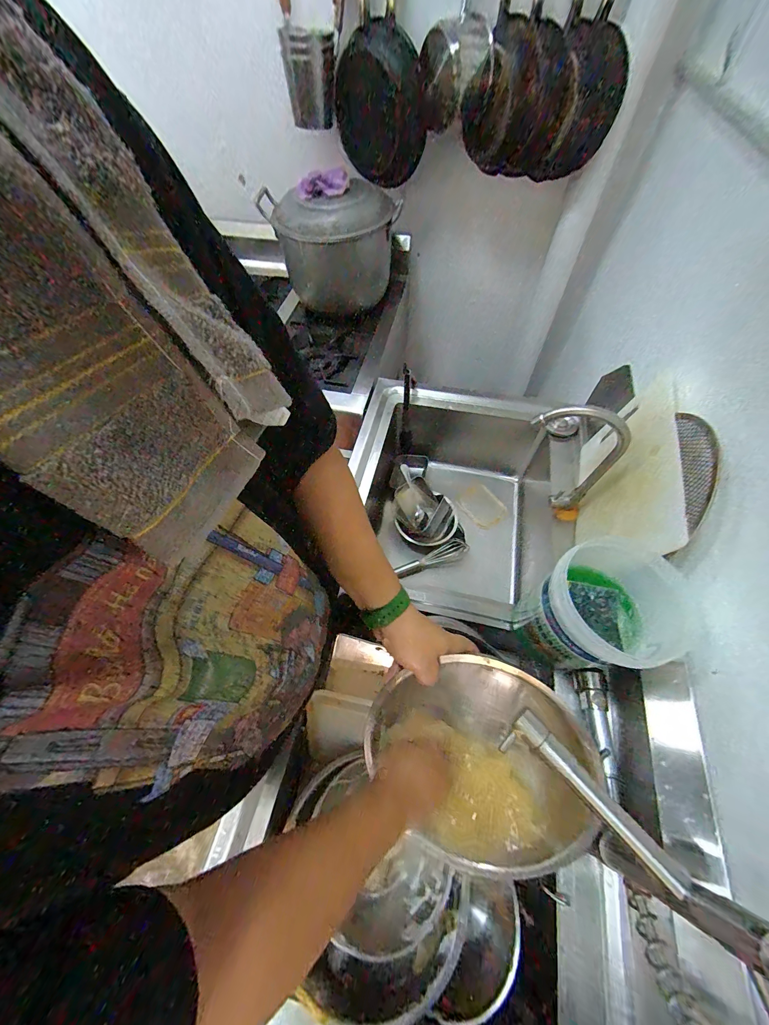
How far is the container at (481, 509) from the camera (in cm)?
103.5
